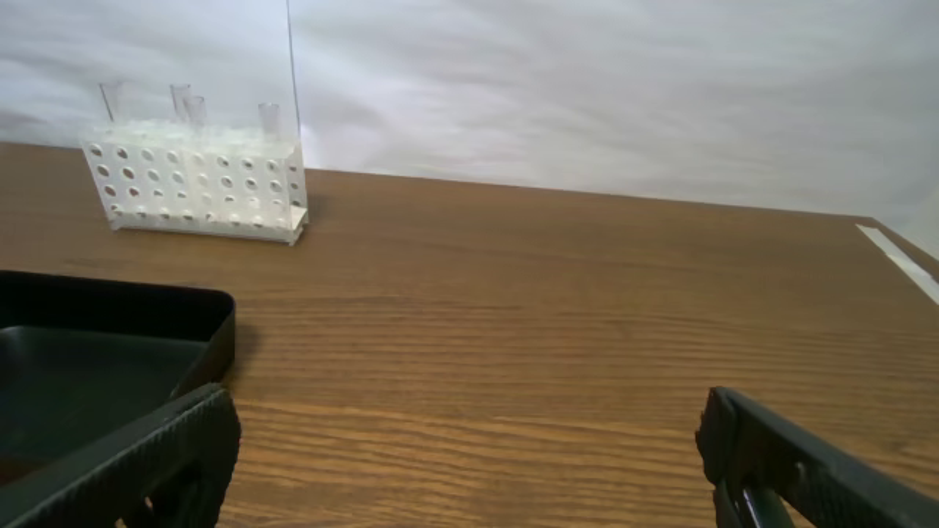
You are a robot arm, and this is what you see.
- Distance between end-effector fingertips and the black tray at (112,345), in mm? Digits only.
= 336
